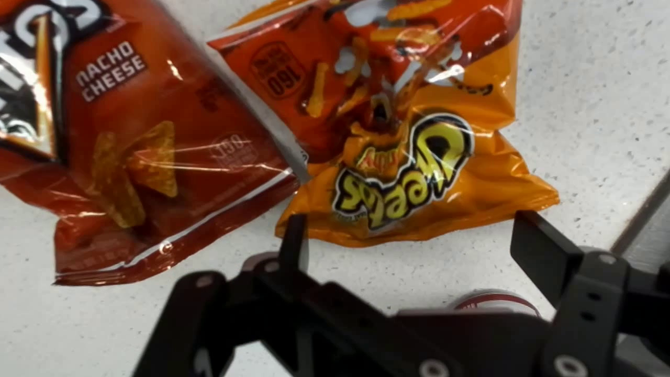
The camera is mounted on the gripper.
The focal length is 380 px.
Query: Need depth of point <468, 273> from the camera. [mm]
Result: 231
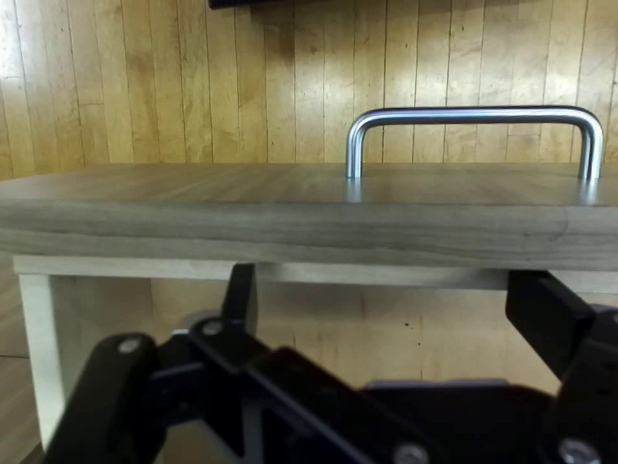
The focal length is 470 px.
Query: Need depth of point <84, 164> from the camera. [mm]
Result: 987
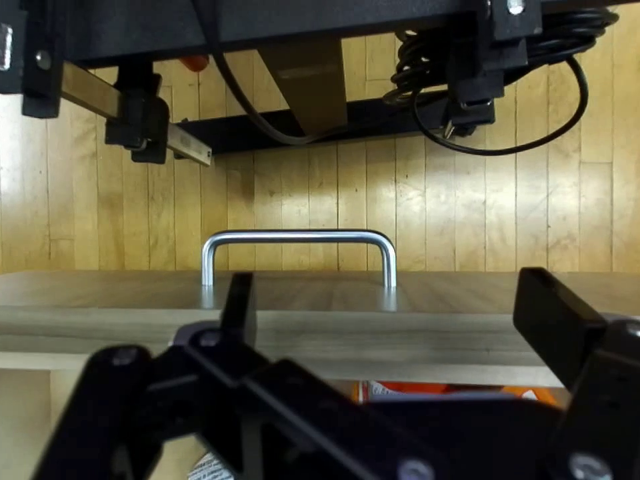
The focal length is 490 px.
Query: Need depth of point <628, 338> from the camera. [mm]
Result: 119
